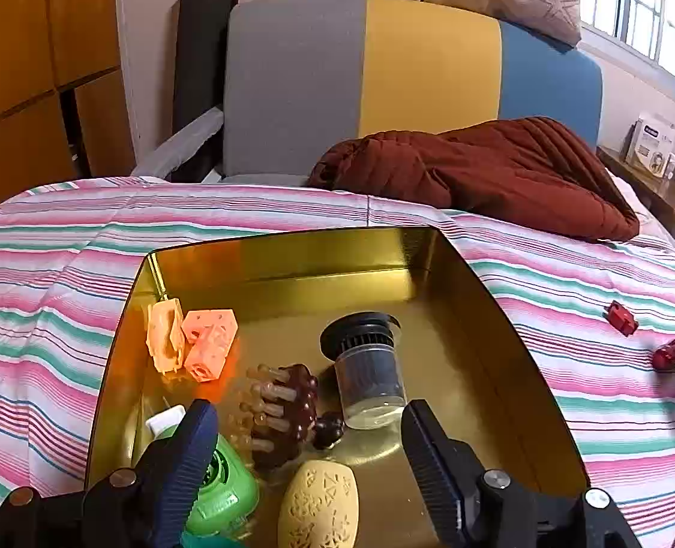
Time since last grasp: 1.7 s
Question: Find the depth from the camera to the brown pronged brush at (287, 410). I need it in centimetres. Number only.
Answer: 18.3

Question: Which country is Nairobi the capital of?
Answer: Kenya

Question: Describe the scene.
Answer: A shiny gold tray holding several small objects, including a clear container with a black top and a green item, sits on a striped cloth between two black gripper fingers. Behind it are a grey, yellow and blue backrest and a heap of reddish-brown fabric. Wooden cabinets stand at the left and a window is at the upper right.

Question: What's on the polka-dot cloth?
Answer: The cloth is striped, not polka-dot, and a gold tray with several small items sits on it.

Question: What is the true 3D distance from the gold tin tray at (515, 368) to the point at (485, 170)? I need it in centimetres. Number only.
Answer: 36.6

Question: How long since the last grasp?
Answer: 1.7 seconds

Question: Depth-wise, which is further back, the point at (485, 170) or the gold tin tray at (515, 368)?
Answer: point at (485, 170)

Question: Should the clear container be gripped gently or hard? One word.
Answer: Gently

